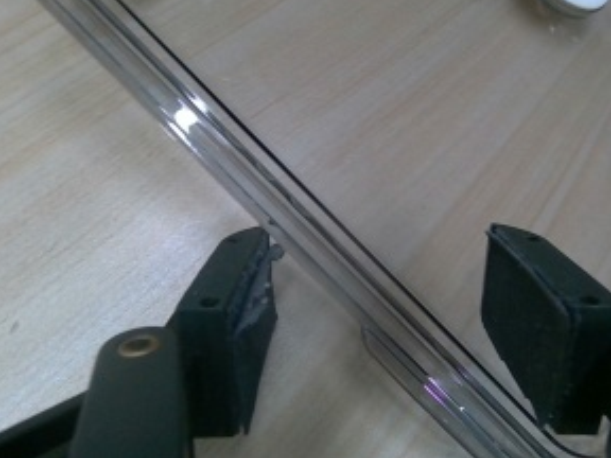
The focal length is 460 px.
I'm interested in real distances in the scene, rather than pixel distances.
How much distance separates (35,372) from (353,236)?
7.9cm

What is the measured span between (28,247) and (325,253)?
0.228 ft

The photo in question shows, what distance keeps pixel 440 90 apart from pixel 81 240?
0.11 meters

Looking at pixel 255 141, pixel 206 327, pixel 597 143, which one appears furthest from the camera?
pixel 597 143

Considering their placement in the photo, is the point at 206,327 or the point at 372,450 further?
the point at 372,450

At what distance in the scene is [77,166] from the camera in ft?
0.38

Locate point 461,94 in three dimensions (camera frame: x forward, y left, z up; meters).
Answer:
(0.150, -0.052, 0.045)

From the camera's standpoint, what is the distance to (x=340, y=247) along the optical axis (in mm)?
123

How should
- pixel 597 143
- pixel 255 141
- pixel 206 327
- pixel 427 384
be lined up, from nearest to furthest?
pixel 206 327
pixel 427 384
pixel 255 141
pixel 597 143

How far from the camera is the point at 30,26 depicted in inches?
5.04

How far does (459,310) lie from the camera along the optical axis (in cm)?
12.3

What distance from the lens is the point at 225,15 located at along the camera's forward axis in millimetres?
142

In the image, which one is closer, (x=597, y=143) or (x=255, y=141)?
(x=255, y=141)

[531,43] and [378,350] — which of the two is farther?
[531,43]

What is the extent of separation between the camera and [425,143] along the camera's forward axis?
0.460ft

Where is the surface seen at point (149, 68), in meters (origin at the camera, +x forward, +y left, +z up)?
(0.131, 0.043, 0.044)

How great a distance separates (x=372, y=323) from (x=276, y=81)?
75 mm

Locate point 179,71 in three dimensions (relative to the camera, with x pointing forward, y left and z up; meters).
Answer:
(0.132, 0.035, 0.044)

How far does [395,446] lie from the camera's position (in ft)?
0.35

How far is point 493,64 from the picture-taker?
0.518ft

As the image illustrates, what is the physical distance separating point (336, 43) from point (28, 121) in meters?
0.09

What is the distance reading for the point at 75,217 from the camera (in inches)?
4.43

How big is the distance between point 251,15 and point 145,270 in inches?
3.36
